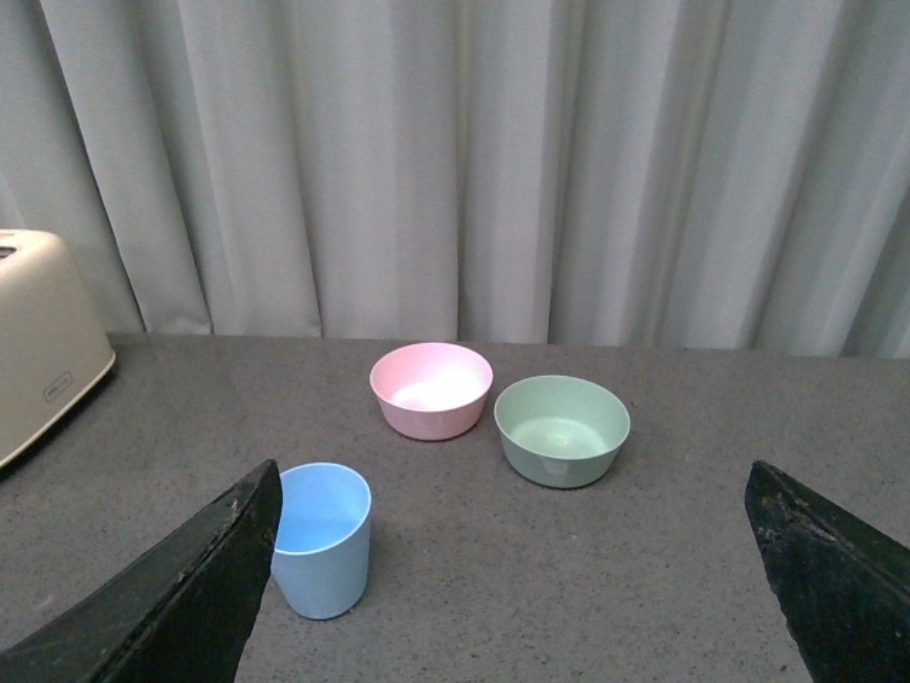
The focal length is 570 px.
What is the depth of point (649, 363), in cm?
66.5
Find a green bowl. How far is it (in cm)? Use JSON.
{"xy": [563, 426], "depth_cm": 54.9}
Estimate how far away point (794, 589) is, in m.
0.09
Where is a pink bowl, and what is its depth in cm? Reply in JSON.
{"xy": [431, 387], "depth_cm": 61.0}
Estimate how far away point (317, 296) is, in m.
0.70
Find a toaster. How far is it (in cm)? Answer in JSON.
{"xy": [54, 347], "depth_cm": 54.7}
